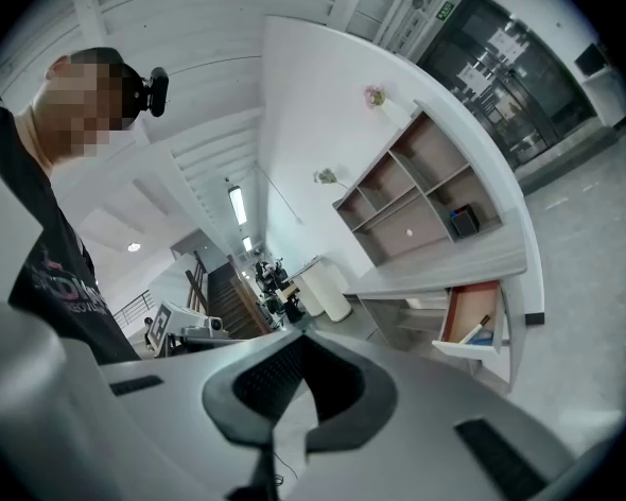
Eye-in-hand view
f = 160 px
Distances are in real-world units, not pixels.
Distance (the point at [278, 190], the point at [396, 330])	2.16 meters
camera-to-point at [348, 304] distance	1.78 meters
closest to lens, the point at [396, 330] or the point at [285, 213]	the point at [396, 330]
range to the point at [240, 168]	2.19 meters
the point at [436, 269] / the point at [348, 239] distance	0.99 meters
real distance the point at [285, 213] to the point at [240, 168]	1.03 meters
